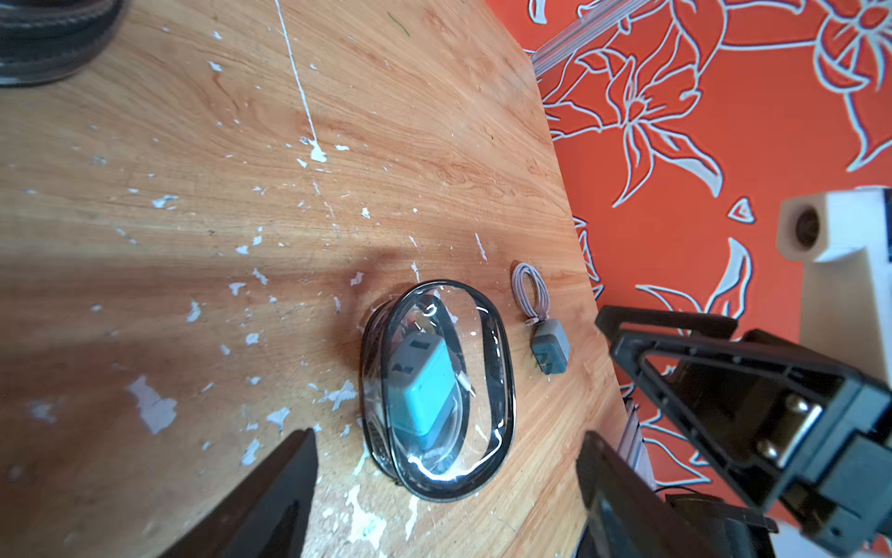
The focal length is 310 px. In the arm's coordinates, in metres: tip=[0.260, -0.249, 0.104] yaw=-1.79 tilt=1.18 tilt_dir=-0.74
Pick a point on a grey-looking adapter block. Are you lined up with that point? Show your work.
Grey-looking adapter block: at (549, 343)
Where the gripper would land if it went straight down: (304, 443)
Error right in the image ≈ 0.242 m
Error up in the image ≈ 0.086 m
Image right, in the arm's axes = (cos(yaw), sin(yaw)) = (cos(-1.79), sin(-1.79)) = (-0.217, -0.976)
Image up, in the arm's axes = (-sin(yaw), cos(yaw)) = (0.976, -0.217)
Move = error right × image right + error up × image up = 0.242 × (-0.217, -0.976) + 0.086 × (0.976, -0.217) = (0.031, -0.255) m
New position = tip + move = (0.260, -0.249) + (0.031, -0.255) = (0.291, -0.504) m
Length of the move = √(0.031² + (-0.255)²) = 0.257 m
Lined up (within 0.02 m)? 0.257 ≥ 0.02, so no
